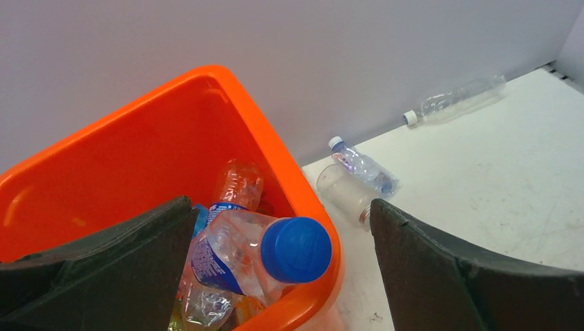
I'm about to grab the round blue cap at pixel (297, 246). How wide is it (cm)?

approximately 3.3 cm

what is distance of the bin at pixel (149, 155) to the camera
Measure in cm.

approximately 37.1 cm

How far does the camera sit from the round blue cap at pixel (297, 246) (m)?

approximately 0.130 m

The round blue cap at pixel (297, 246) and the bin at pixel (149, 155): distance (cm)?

approximately 30.5 cm

